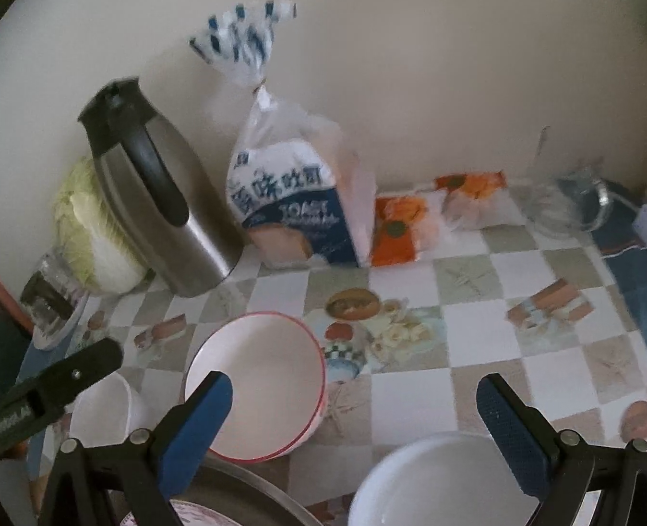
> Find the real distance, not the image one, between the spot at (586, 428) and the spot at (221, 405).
265 mm.
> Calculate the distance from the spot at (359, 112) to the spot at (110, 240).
368 mm.
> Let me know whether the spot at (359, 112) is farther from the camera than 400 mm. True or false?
False.
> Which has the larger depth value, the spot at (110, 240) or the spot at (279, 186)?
The spot at (110, 240).
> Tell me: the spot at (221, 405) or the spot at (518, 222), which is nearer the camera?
The spot at (221, 405).
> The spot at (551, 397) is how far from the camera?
168 mm.
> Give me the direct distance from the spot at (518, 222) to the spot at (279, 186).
269 mm.
